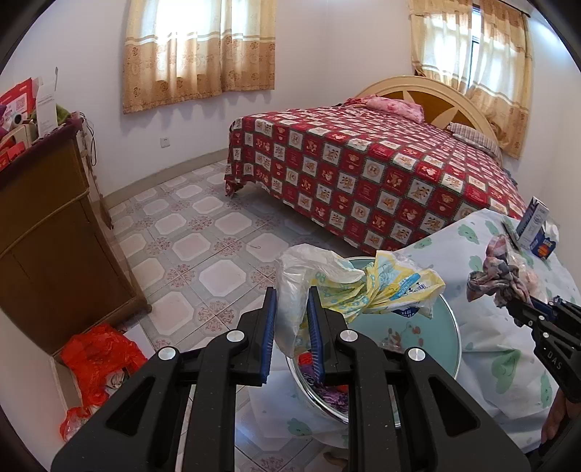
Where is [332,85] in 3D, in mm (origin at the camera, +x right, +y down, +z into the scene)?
(576, -2114, 2518)

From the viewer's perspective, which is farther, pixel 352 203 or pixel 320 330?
pixel 352 203

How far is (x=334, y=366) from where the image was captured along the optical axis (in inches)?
2.47

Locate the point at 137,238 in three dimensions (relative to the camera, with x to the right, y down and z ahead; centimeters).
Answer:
(-96.3, -0.1, 117.1)

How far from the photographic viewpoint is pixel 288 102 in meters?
2.381

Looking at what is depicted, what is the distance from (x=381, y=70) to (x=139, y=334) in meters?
3.276

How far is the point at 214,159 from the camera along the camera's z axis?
2066 millimetres

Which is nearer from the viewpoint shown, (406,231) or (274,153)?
(406,231)

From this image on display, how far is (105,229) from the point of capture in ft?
2.082

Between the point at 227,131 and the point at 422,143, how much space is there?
180.7 centimetres

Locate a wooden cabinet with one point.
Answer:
(47, 247)

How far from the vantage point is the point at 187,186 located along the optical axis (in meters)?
1.686

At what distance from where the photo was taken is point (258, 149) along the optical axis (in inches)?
46.00

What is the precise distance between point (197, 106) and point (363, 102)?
5.482ft

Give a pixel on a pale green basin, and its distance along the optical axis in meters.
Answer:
[446, 341], 0.215 meters

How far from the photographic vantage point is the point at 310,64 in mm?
2223

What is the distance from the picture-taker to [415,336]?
11.28 inches

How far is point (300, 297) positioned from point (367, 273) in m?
0.058

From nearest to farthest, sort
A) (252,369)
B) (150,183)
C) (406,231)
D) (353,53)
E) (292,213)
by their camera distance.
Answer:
1. (252,369)
2. (406,231)
3. (292,213)
4. (150,183)
5. (353,53)
